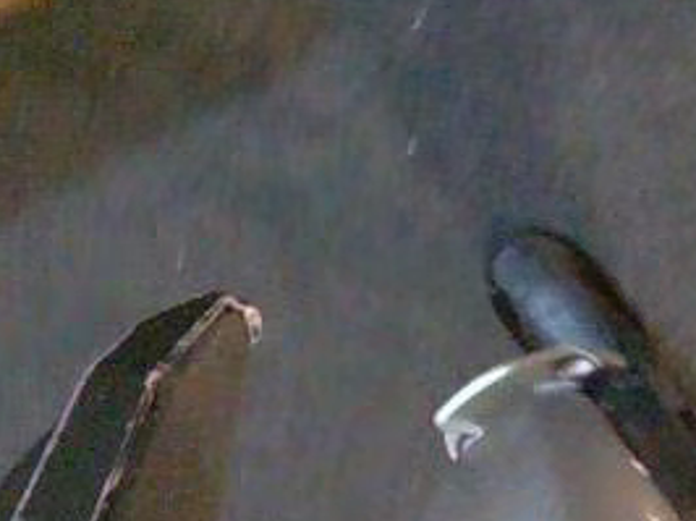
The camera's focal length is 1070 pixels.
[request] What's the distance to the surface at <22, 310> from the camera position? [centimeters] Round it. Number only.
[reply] 72
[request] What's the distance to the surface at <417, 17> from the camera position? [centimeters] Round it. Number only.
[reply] 63
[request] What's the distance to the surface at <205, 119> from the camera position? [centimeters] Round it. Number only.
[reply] 67
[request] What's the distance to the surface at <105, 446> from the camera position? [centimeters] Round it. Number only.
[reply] 8
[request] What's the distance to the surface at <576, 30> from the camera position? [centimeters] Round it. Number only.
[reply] 62
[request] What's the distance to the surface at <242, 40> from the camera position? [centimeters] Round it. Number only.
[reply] 65
